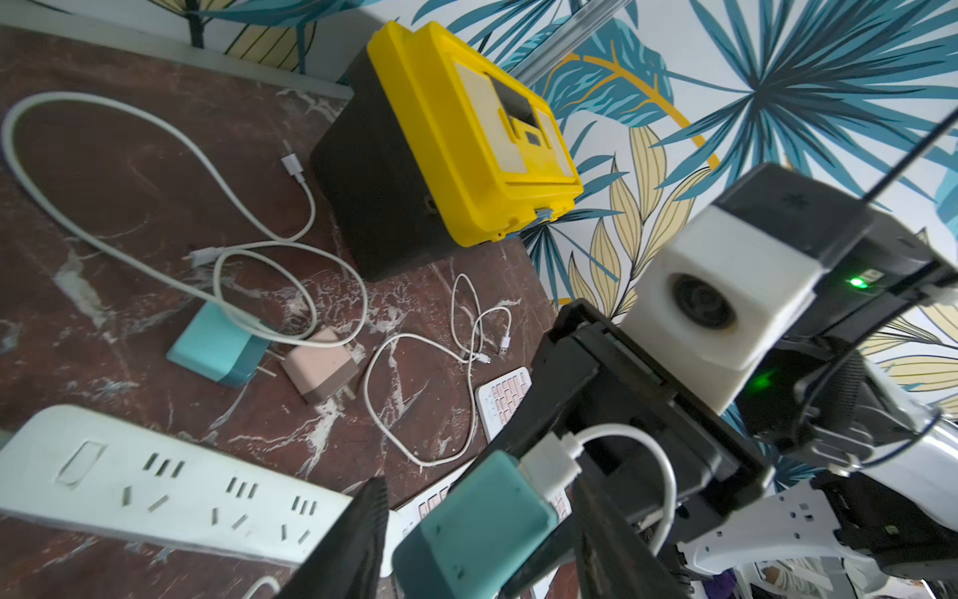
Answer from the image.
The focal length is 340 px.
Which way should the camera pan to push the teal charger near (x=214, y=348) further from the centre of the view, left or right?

Right

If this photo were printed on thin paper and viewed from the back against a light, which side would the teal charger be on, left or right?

Right

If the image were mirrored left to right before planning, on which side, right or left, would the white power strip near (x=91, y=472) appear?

Right

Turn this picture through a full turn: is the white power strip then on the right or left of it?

Left

